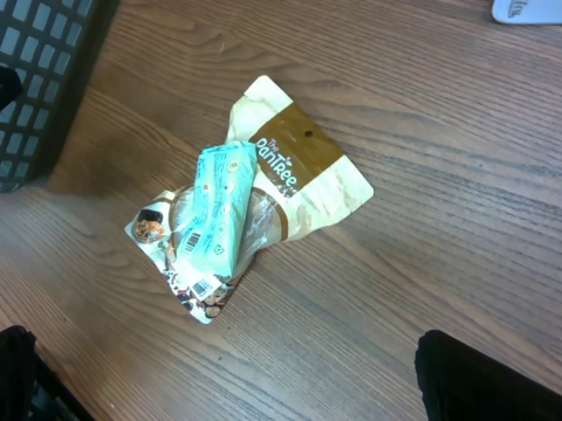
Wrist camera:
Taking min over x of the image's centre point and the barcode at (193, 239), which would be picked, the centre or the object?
the object
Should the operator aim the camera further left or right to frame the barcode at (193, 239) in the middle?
left
